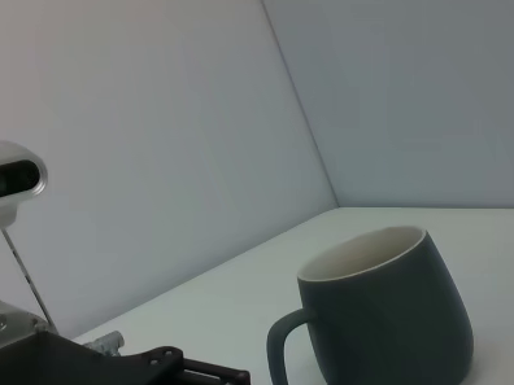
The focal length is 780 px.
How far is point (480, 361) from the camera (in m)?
0.48
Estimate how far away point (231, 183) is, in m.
0.94
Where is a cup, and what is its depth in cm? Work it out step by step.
Pixel: (384, 313)
Opposite edges: (268, 365), (459, 296)
Size in the image = sqrt((459 - 268)^2 + (365 - 296)^2) = 203 px
Real size ≈ 12.0 cm
Distance = focal length * real size / size in the image = 780 * 12.0 / 203 = 46.1 cm
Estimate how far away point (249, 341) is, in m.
0.66
